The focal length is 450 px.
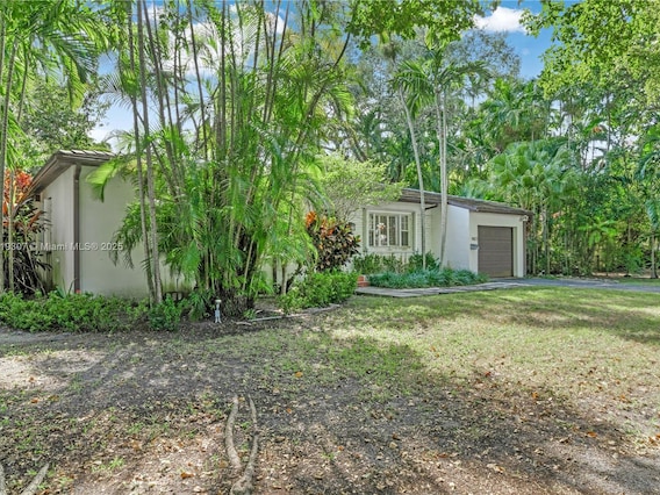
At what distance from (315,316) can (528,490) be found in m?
5.87

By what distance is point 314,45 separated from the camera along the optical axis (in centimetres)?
753

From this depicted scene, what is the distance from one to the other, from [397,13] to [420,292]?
7.02 metres

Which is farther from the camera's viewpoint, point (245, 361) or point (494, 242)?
point (494, 242)

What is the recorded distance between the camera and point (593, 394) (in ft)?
13.2

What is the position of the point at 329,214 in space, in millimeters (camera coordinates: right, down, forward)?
(-6, -866, 11711)

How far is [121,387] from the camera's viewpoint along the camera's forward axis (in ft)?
13.9

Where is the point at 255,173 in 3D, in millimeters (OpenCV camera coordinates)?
(-1184, -1172, 7158)

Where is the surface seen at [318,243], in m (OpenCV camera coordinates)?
(-0.27, -0.10, 11.40)

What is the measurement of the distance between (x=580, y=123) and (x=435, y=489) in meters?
21.4

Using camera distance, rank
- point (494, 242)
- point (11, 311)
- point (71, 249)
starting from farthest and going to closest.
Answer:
1. point (494, 242)
2. point (71, 249)
3. point (11, 311)

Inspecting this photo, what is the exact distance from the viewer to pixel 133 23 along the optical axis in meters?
6.95

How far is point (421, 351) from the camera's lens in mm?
5567

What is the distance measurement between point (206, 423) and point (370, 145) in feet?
77.9

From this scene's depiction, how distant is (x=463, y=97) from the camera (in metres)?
25.5

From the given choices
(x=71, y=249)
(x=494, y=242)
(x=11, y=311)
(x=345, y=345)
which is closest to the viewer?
(x=345, y=345)

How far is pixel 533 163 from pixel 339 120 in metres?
12.5

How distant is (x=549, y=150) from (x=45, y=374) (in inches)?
805

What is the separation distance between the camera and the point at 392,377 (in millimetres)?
4562

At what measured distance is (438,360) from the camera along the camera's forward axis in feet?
16.9

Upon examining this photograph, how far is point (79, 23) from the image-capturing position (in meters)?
7.25

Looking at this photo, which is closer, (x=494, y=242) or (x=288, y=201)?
(x=288, y=201)

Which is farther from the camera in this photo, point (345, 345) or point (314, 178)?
point (314, 178)
